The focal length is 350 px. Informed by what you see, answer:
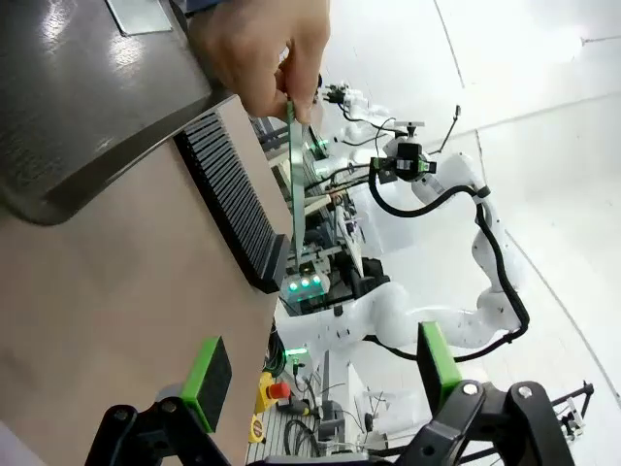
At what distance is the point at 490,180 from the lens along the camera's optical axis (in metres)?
4.146

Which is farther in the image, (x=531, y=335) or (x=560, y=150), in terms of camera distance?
(x=560, y=150)

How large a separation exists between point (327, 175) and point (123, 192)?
7.070 feet

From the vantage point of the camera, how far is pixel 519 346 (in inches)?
105.24

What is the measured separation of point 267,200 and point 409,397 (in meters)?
0.951

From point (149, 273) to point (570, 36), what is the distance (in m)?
4.942

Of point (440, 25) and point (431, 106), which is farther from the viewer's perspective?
point (431, 106)

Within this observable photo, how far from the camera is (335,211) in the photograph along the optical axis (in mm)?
2599

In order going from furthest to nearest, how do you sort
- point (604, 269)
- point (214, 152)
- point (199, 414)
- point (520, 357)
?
1. point (604, 269)
2. point (520, 357)
3. point (214, 152)
4. point (199, 414)

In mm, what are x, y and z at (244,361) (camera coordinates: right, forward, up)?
(-104, 524, -194)

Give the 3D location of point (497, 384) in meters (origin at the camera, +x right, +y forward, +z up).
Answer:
(1.564, 2.482, -1.226)

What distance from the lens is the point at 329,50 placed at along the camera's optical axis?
354.0 centimetres

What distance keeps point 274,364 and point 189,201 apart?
529 millimetres

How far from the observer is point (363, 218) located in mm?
2622

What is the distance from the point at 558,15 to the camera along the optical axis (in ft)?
9.318

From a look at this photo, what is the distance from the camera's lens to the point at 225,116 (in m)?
0.746

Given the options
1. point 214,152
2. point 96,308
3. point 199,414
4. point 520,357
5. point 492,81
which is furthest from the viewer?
point 492,81

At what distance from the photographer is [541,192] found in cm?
413.6

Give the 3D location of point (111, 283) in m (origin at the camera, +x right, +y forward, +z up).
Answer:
(-0.201, 0.315, -0.046)

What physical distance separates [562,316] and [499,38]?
309.7 centimetres

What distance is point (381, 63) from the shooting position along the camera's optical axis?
3568 mm

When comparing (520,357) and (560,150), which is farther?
(560,150)

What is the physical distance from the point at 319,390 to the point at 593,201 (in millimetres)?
4631
